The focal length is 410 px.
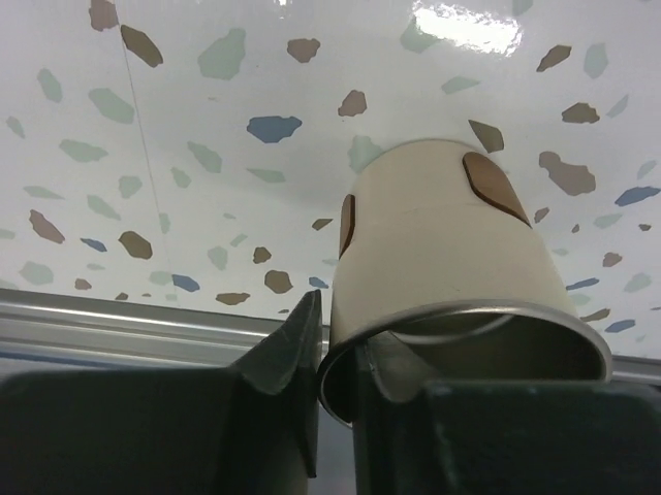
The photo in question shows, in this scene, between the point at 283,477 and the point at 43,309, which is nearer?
the point at 283,477

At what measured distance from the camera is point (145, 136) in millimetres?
151

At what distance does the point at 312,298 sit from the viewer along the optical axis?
137 millimetres

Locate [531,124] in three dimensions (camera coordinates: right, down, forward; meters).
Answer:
(0.069, -0.046, 0.143)

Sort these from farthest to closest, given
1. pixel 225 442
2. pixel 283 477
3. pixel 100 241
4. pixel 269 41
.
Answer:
pixel 100 241, pixel 269 41, pixel 283 477, pixel 225 442

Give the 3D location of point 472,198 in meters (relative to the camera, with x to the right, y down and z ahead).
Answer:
(0.041, -0.017, 0.123)

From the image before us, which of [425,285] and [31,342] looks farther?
[31,342]

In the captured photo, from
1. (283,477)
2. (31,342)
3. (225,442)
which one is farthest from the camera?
(31,342)

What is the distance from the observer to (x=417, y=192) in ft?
0.42

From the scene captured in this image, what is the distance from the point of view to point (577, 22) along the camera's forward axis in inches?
4.69

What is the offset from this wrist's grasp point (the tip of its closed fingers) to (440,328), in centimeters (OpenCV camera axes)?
(4.1, 1.1, 0.7)

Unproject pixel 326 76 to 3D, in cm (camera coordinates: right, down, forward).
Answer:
(-0.4, -5.8, 13.3)

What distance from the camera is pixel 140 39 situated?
0.413 feet

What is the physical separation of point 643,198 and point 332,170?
0.13 m

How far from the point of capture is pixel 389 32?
12.3 cm

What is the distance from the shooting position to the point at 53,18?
122 millimetres

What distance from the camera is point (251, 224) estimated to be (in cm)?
18.2

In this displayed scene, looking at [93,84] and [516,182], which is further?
[516,182]

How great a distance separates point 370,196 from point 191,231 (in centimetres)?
9.2

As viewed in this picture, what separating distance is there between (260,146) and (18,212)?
12.1 cm

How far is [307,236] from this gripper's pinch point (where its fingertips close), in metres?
0.05

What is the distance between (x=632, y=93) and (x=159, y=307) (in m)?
0.24

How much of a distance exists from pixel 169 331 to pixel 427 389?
0.24 meters

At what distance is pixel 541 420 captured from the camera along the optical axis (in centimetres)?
3.1

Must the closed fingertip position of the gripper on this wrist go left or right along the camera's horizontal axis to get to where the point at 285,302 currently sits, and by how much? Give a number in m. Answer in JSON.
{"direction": "left", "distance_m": 0.028}

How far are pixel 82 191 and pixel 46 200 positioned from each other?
0.02m

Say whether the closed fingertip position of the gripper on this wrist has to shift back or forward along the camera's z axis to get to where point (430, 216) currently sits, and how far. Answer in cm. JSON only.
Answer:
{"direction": "back", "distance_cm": 3.2}
